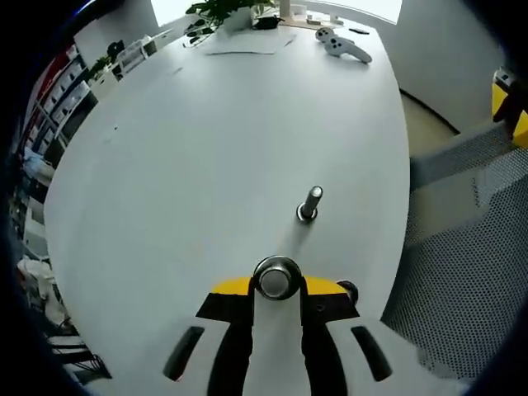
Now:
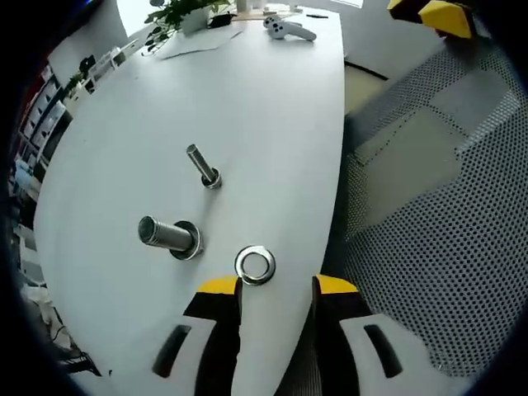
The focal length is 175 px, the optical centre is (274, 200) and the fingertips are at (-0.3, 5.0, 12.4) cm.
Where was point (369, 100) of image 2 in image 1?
[436, 148]
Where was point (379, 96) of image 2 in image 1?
[446, 148]
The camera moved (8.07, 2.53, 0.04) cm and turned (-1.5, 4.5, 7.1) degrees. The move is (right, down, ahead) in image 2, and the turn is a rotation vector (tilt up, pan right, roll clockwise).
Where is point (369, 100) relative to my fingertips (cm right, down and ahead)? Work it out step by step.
In image 1: (436, 148)
Lens distortion: too large to triangulate
Estimated depth ≈ 16.7 cm
Right of the camera ≈ 11.7 cm
Down from the camera ≈ -12.4 cm
Offset = (right, down, depth) - fingertips = (11.7, -12.4, 16.7) - (-0.3, 5.0, 12.4) = (12.0, -17.4, 4.3) cm
Is that point where the fingertips would close? no
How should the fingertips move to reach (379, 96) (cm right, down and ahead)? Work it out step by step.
In image 1: (446, 148)
Lens distortion: too large to triangulate
Estimated depth ≈ 15.2 cm
Right of the camera ≈ 12.4 cm
Down from the camera ≈ -12.3 cm
Offset = (right, down, depth) - fingertips = (12.4, -12.3, 15.2) - (-0.3, 5.0, 12.4) = (12.7, -17.3, 2.8) cm
Is that point where the fingertips would close? no
